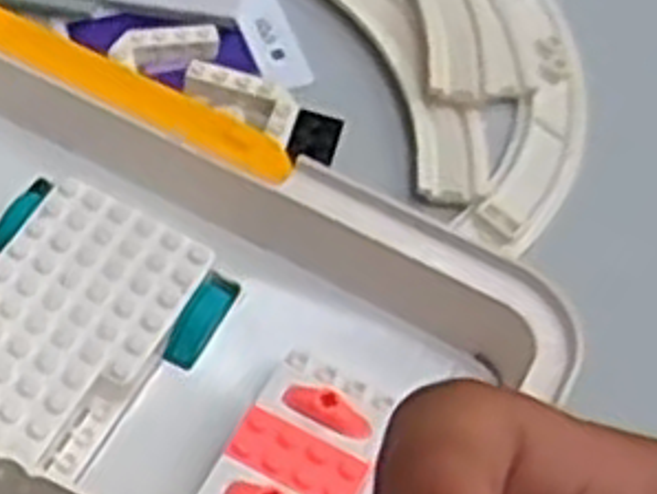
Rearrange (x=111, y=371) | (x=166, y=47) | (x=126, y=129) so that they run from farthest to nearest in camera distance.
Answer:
(x=166, y=47)
(x=126, y=129)
(x=111, y=371)

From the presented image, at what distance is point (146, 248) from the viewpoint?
351 mm

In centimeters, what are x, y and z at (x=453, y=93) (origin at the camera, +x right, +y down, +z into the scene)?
(4.2, -5.3, 47.5)

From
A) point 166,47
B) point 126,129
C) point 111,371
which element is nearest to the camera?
point 111,371

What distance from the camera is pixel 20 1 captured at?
18.95 inches

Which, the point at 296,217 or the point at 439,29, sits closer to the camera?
the point at 296,217

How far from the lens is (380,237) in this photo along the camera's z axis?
0.355 meters

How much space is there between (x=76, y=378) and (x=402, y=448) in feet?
0.492

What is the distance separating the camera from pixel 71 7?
1.586 ft

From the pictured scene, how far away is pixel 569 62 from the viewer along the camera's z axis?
1.652 feet

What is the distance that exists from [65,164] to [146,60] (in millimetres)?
104

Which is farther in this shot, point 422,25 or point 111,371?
point 422,25

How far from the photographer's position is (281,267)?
37.6cm

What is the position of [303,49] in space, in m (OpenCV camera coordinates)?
(-0.009, -0.071, 0.494)

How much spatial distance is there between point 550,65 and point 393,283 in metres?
0.175

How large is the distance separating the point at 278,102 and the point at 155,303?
13.0cm

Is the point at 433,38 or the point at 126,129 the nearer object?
the point at 126,129

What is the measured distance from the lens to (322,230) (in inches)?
14.12

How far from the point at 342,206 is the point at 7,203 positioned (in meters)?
0.090

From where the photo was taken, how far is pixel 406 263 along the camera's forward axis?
1.163ft

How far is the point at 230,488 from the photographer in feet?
1.032

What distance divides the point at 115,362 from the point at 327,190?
0.072 metres

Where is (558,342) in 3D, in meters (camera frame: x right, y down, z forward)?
(0.056, 0.023, 0.343)
